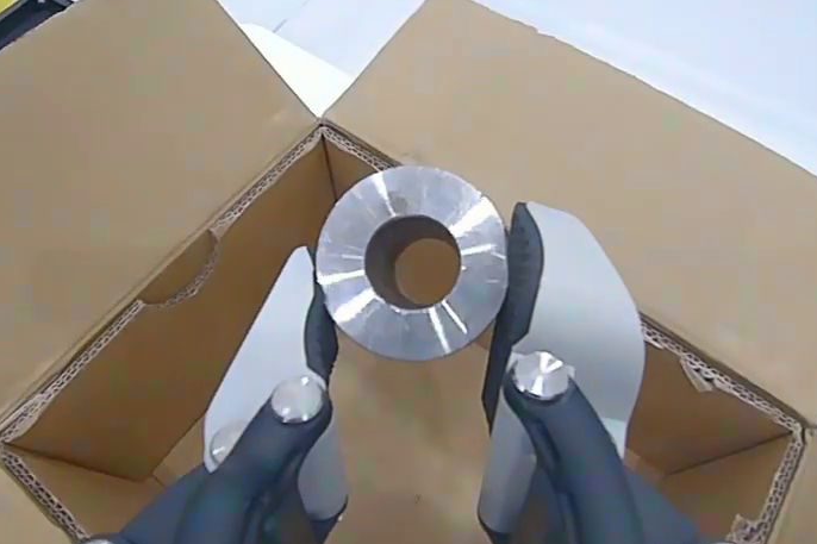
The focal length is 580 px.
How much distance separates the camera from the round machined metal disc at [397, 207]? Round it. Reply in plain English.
The round machined metal disc at [397, 207] is at a depth of 11 centimeters.

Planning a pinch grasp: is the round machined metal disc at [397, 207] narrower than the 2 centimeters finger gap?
Nope.

